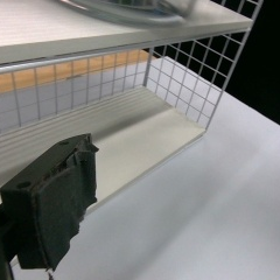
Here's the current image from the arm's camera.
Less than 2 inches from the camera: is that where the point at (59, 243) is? No.
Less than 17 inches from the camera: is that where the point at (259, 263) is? Yes.
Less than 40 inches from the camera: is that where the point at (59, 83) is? Yes.
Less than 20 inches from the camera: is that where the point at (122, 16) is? Yes.
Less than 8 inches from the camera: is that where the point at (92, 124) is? No.
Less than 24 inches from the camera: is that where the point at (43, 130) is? Yes.
